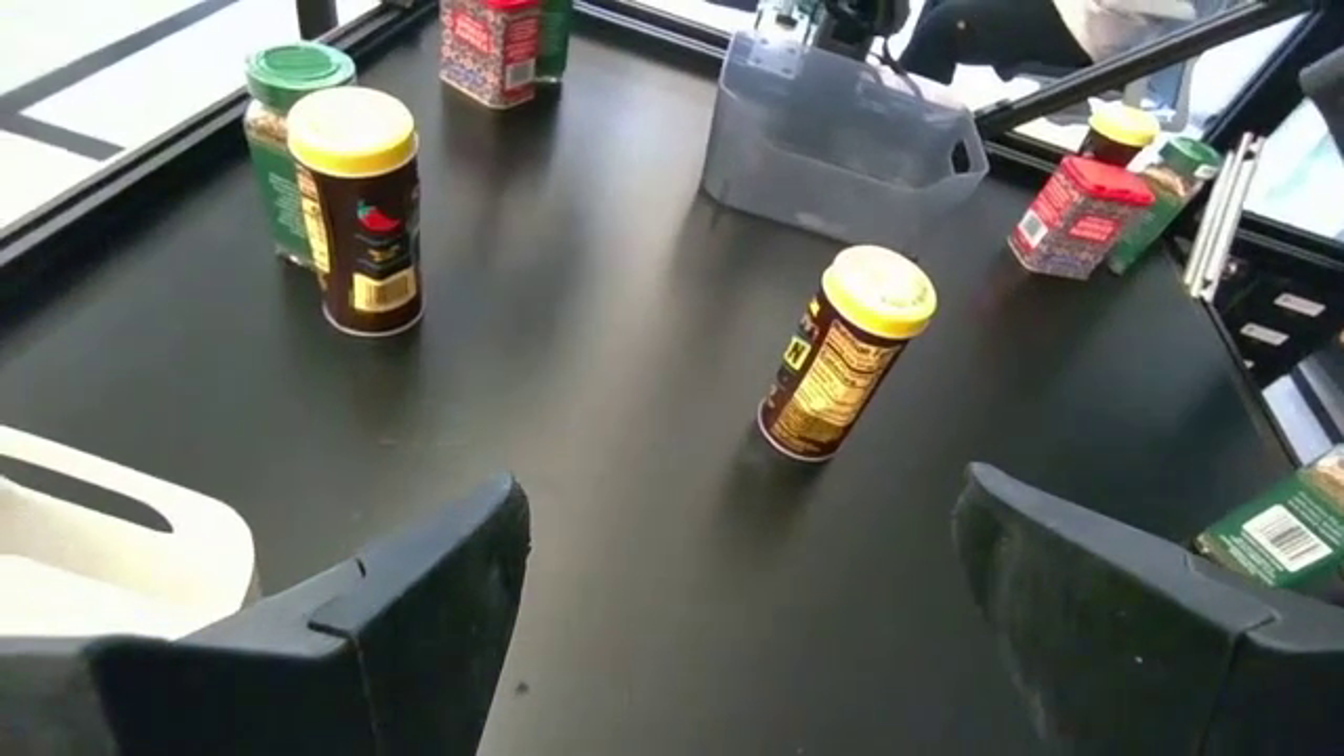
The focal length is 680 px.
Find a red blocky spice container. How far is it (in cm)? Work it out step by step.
Pixel: (477, 80)
Opposite edges: (442, 54), (536, 54)
Size in the image = 536 − 442 = 94 px
Physical size ≈ 8.4 cm
Depth = focal length × physical size / size in the image = 680 × 8.4 / 94 = 60.8 cm
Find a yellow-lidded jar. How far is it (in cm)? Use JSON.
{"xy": [874, 303], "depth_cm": 31.1}
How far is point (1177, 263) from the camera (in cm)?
73.1
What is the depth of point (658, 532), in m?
0.358
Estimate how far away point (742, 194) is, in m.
0.570
